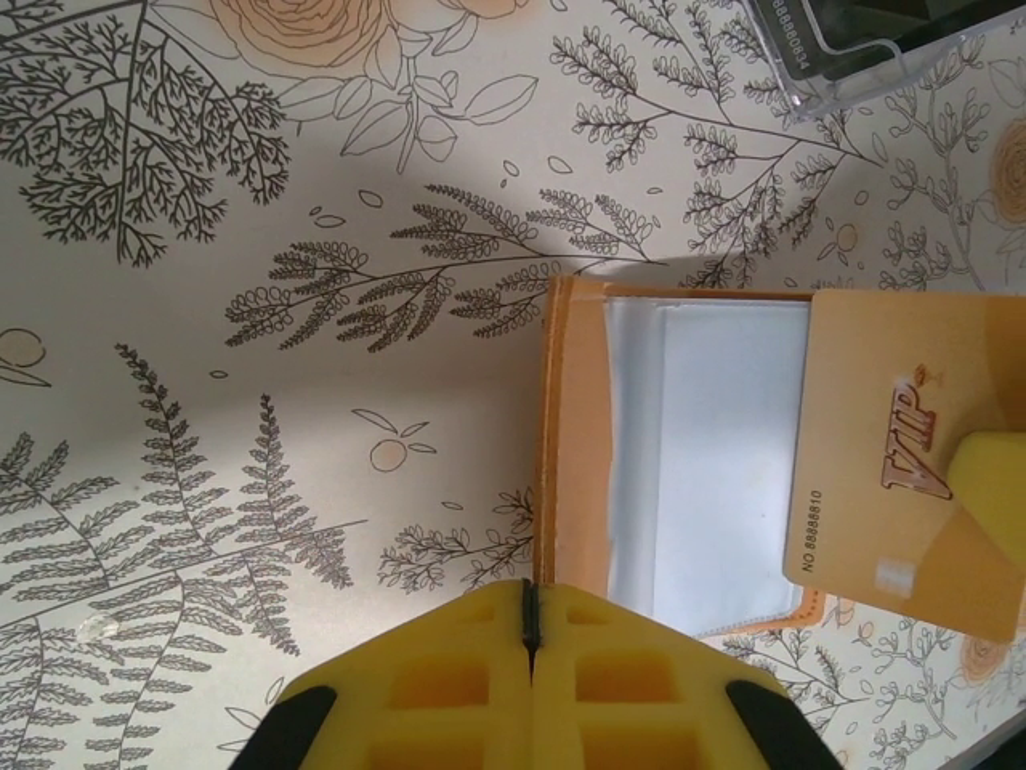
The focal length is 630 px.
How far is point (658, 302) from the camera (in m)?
0.159
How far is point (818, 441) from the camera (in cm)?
17.0
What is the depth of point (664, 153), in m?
0.166
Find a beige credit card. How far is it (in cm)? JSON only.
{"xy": [909, 372], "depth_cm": 15.3}
